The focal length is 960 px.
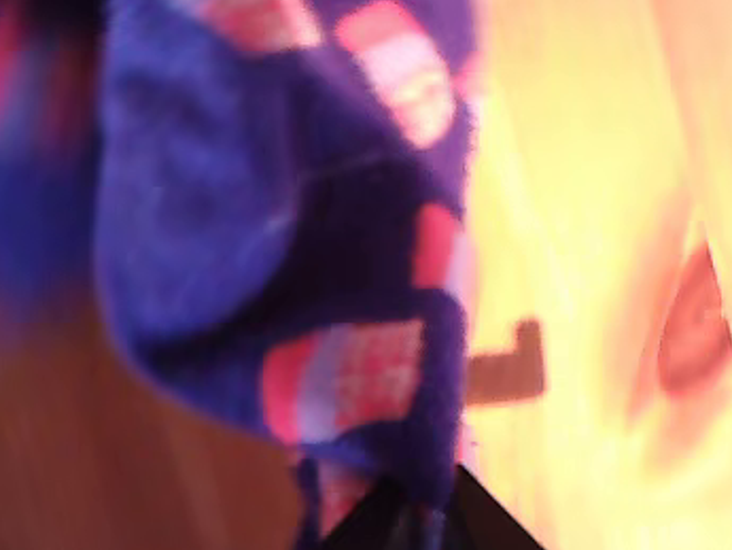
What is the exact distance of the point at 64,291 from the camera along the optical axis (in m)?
0.208

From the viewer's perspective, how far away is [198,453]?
0.705 feet

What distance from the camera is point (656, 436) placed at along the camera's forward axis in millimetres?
247

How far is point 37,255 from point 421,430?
115 mm

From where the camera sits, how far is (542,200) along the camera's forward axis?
23.9 centimetres

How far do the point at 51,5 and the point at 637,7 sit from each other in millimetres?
142

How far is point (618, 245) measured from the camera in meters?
0.245

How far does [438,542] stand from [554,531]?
0.131 m

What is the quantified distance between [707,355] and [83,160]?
0.162 m

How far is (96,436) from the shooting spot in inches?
8.23

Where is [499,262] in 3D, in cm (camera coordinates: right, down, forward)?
(3.3, -0.3, 23.6)

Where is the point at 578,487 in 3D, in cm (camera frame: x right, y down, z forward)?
(5.3, 5.4, 24.0)

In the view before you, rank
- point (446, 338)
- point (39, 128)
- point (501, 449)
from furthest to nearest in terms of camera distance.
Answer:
1. point (501, 449)
2. point (39, 128)
3. point (446, 338)

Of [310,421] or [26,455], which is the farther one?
[26,455]

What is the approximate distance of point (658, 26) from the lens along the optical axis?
0.249 m

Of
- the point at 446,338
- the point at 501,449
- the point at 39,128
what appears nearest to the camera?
the point at 446,338

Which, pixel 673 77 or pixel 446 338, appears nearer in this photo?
pixel 446 338

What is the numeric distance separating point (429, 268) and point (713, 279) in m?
0.148

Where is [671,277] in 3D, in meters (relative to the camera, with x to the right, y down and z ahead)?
(0.080, 0.001, 0.249)

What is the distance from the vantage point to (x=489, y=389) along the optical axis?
23.4 cm

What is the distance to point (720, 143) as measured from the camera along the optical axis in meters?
0.254
